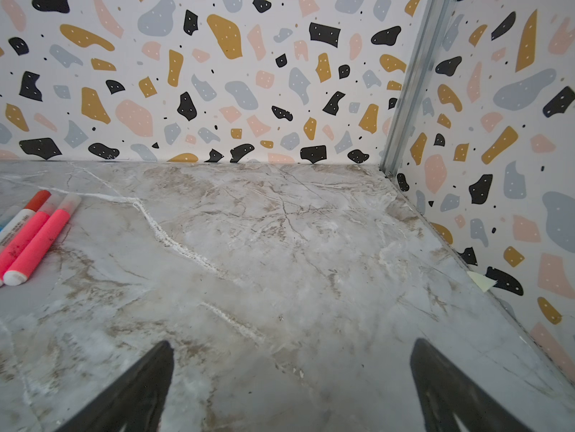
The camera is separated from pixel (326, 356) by 19.9 cm.
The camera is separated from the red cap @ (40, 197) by 31.1 cm.
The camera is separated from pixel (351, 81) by 44.1 cm.
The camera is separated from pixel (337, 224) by 33.5 cm.
